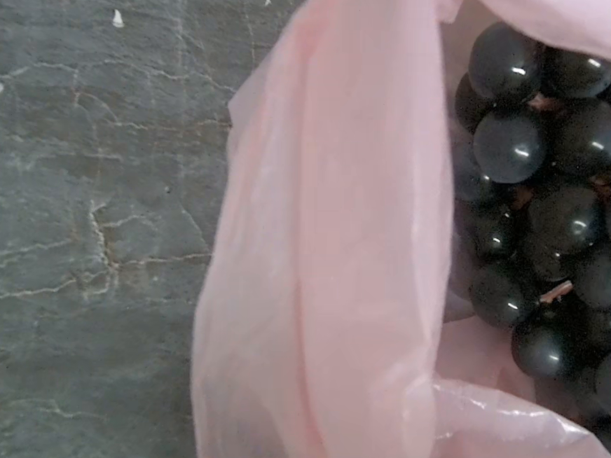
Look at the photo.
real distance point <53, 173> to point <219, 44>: 5.4 cm
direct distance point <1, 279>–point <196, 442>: 5.7 cm
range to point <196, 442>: 12.3 cm
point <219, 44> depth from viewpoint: 14.7 cm
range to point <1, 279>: 12.7 cm
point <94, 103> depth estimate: 13.9 cm
